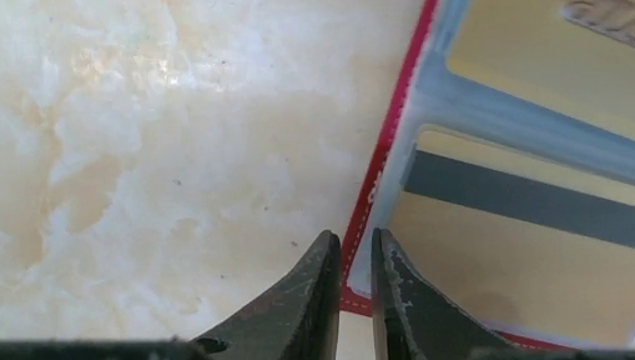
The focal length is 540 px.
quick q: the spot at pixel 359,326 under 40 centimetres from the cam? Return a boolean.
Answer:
True
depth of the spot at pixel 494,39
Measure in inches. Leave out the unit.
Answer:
5.1
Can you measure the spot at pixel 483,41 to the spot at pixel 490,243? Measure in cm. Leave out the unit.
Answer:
5.9
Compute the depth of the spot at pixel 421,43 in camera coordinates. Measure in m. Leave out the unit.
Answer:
0.140
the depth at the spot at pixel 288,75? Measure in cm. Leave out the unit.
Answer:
14.9
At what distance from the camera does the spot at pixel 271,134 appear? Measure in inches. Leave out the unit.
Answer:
6.2
